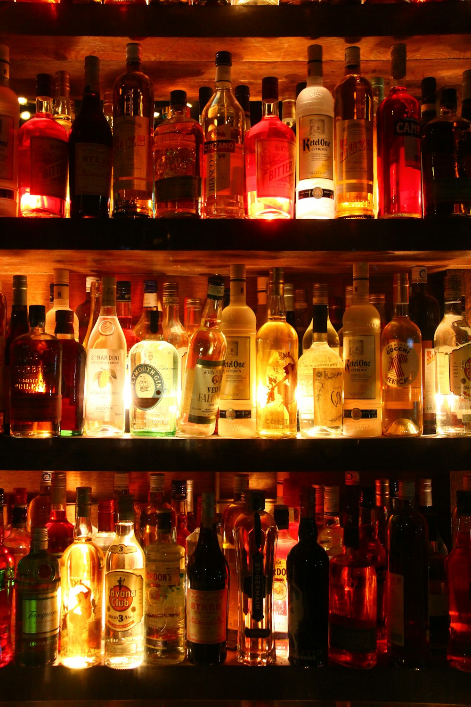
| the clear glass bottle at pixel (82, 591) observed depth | 1.41 m. |
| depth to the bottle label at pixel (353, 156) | 1.40 m. |
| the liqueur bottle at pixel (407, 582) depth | 1.40 m. |
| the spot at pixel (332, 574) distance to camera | 1.42 m. |
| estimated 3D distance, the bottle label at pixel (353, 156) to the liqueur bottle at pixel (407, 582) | 0.76 m. |
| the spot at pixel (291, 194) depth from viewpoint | 1.42 m. |
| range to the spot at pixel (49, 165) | 1.40 m. |
